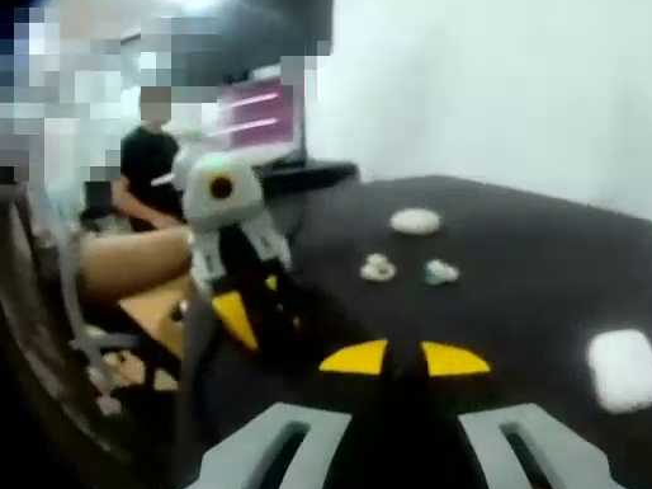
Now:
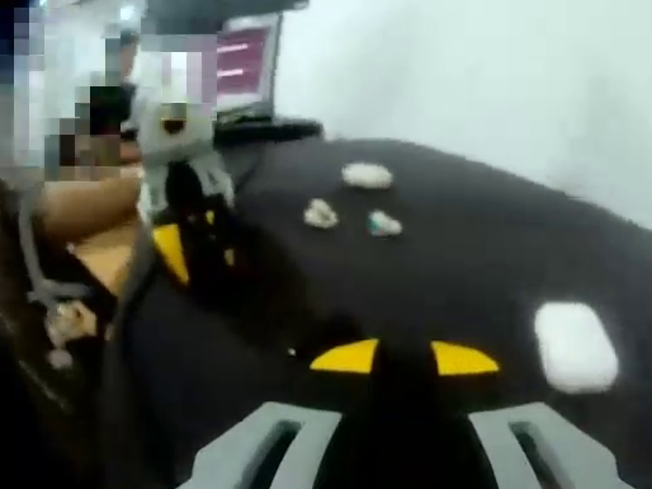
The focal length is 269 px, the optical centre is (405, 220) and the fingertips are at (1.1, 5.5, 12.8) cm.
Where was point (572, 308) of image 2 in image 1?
[625, 332]
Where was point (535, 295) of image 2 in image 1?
[591, 324]
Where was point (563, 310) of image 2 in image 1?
[616, 336]
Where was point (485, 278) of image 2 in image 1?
[542, 315]
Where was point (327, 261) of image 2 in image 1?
[388, 314]
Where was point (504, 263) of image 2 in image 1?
[559, 296]
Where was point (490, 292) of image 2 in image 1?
[548, 328]
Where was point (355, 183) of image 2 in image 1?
[407, 231]
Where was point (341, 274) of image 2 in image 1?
[407, 328]
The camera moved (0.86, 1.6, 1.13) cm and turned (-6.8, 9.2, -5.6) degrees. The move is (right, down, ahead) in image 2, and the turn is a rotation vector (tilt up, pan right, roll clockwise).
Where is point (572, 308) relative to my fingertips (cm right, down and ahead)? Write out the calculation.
Match in image 1: (625, 332)
Lens distortion: too large to triangulate
Estimated depth: about 13.3 cm
Right of the camera: about 10.1 cm
Down from the camera: about 5.3 cm
Offset = (right, down, depth) - fingertips = (10.1, 5.3, 13.3) - (1.1, 5.5, 12.8) = (9.0, -0.2, 0.5) cm
Between the fingers? no
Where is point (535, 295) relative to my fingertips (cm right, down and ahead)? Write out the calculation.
Match in image 1: (591, 324)
Lens distortion: too large to triangulate
Estimated depth: about 17.3 cm
Right of the camera: about 9.5 cm
Down from the camera: about 5.4 cm
Offset = (right, down, depth) - fingertips = (9.5, 5.4, 17.3) - (1.1, 5.5, 12.8) = (8.4, -0.1, 4.5) cm
Between the fingers? no
